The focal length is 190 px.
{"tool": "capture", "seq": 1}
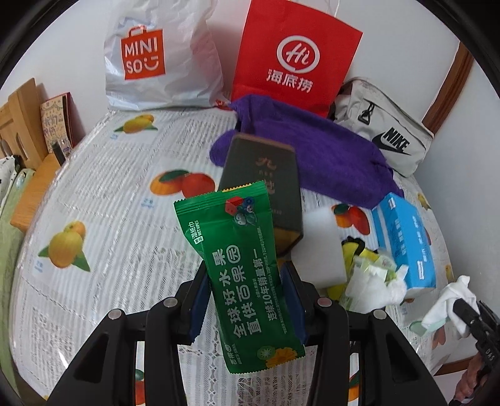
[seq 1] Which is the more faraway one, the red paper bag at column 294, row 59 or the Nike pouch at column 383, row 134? The Nike pouch
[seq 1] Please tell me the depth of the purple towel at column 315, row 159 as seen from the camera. 31.3 centimeters
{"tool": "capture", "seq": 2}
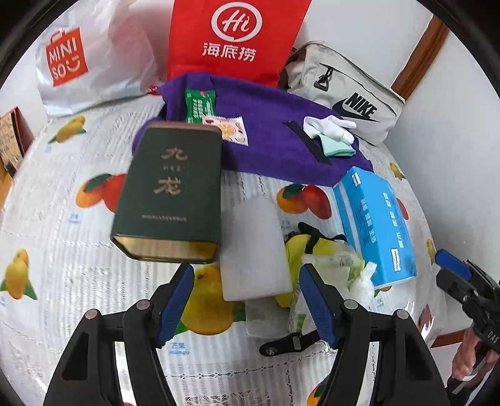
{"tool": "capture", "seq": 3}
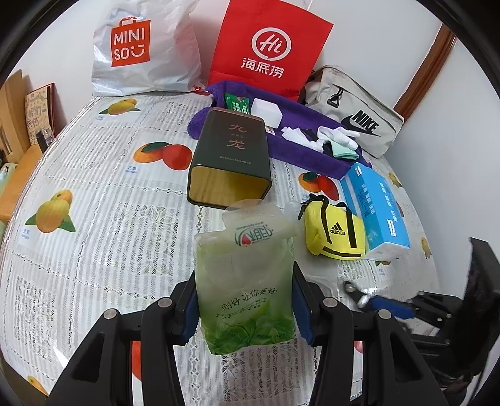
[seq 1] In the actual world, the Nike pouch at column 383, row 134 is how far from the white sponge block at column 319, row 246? 40.4 centimeters
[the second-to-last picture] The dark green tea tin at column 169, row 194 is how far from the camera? 12.5 centimeters
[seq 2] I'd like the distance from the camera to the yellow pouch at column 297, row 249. 17.2 centimeters
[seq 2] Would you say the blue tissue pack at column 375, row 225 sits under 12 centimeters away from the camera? No
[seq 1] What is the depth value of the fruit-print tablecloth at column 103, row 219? 18.0 centimeters
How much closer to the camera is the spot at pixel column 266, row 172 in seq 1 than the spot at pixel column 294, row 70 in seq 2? 14.3 centimeters
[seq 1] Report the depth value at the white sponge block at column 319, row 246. 17.5 centimeters
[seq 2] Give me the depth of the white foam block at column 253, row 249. 14.7 centimeters
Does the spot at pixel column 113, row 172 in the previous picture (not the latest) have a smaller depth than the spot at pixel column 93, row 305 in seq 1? No
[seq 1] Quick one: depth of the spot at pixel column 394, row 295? 14.4 centimeters
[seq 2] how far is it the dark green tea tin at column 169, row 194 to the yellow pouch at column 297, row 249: 12.0 centimeters
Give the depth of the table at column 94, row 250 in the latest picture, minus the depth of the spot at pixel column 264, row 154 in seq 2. -6.6 centimeters
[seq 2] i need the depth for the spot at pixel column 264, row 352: 13.8 centimeters
